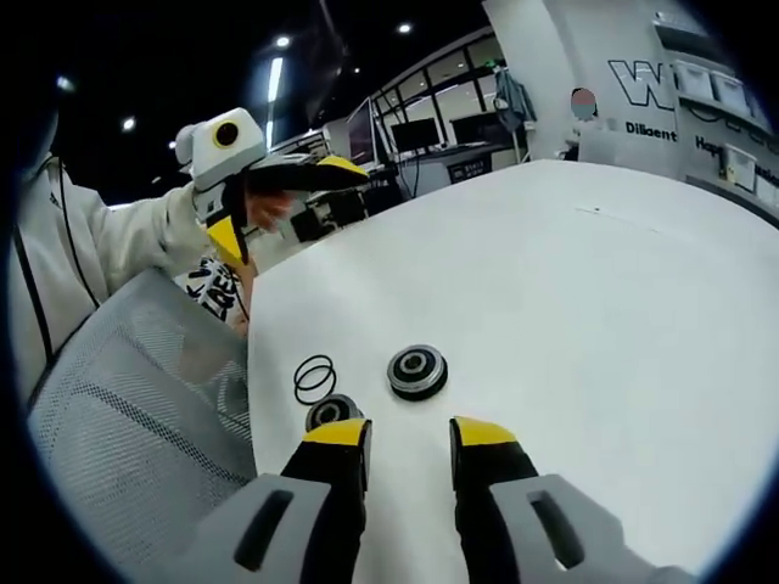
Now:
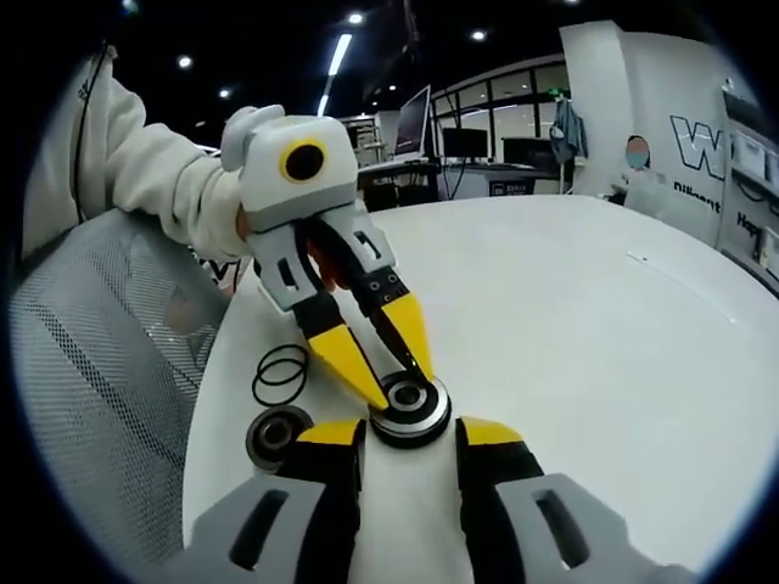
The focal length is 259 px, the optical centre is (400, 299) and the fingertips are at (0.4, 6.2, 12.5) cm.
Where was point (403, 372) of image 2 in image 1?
[406, 350]
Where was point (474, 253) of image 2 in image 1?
[442, 245]
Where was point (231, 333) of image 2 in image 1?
[261, 358]
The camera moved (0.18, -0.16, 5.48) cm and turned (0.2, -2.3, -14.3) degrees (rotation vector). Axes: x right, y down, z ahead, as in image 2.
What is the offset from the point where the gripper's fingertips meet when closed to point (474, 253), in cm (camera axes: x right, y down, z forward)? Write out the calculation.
Same point in image 1: (442, 245)
Lens distortion: small
Without the rotation = (442, 245) rotated by (-0.2, 2.3, 14.3) degrees = (465, 259)
Disparity in x = 465 − 474 = -9 px, too small to triangulate
Depth ≈ 32.5 cm
Right of the camera ≈ 9.6 cm
Down from the camera ≈ -6.1 cm
Offset = (right, down, depth) − fingertips = (9.6, -6.1, 32.5) − (0.4, 6.2, 12.5) = (9.2, -12.3, 20.0) cm
If I closed now, would that point be between the fingertips? no
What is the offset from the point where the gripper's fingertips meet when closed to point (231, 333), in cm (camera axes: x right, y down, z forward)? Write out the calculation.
Same point in image 1: (261, 358)
Lens distortion: too large to triangulate
Depth ≈ 22.1 cm
Right of the camera ≈ -17.1 cm
Down from the camera ≈ 3.5 cm
Offset = (right, down, depth) − fingertips = (-17.1, 3.5, 22.1) − (0.4, 6.2, 12.5) = (-17.5, -2.7, 9.6) cm
If I closed now, would that point be between the fingertips? no
